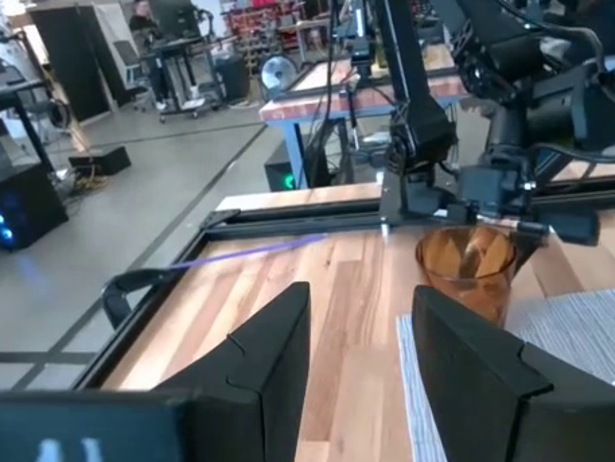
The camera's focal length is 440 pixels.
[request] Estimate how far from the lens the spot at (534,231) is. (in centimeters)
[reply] The camera is 41 centimeters from the spot at (534,231).
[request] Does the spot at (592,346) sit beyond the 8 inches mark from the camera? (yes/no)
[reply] yes
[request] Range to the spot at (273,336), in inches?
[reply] Roughly 3 inches.
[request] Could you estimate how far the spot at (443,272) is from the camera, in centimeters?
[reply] That's 46 centimeters.
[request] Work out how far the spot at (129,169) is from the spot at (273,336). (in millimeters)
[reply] About 5612 millimeters apart.
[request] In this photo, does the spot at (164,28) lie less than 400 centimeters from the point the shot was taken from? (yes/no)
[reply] no
